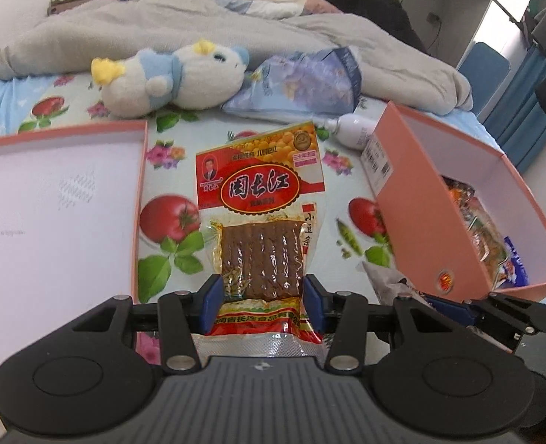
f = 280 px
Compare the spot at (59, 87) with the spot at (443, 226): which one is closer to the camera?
the spot at (443, 226)
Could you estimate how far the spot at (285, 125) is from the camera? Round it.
roughly 45cm
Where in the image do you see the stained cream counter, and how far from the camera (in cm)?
I can't find the stained cream counter in this picture.
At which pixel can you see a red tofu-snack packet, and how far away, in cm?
(261, 221), 18cm
